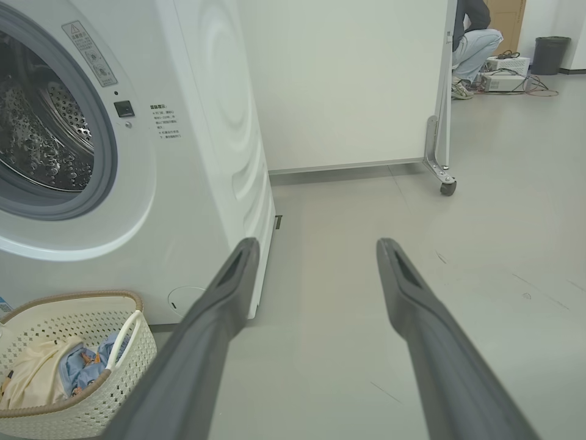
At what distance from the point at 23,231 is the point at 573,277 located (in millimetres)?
1114

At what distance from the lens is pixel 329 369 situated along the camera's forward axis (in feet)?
1.72

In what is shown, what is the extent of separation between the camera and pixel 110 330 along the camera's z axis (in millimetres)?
607

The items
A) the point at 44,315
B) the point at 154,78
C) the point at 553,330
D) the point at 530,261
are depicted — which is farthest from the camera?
the point at 530,261

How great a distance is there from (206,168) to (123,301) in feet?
1.08

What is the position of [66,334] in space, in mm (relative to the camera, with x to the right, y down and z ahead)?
(-473, 238, 608)

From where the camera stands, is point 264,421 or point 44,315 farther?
point 44,315

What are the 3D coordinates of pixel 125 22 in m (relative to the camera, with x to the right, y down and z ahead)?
(-0.188, -0.221, 0.348)

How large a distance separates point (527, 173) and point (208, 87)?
113.6cm

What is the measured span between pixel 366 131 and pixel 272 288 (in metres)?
0.65

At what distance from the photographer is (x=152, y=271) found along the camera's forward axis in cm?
54.3

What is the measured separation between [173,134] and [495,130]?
1.59 m

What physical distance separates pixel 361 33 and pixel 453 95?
1590mm

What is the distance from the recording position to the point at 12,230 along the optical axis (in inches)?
20.76

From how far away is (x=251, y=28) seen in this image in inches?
35.17

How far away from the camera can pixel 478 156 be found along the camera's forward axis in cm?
122.1

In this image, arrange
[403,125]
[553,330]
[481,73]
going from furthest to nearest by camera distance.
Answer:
1. [481,73]
2. [403,125]
3. [553,330]

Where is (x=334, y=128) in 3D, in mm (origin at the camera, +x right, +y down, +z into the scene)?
(142, -313, 1033)

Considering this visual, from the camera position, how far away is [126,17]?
0.34 m

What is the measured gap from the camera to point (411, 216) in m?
0.91

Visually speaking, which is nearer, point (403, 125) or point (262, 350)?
point (262, 350)

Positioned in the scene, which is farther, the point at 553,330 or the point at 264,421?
the point at 553,330

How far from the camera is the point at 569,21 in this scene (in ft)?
7.38
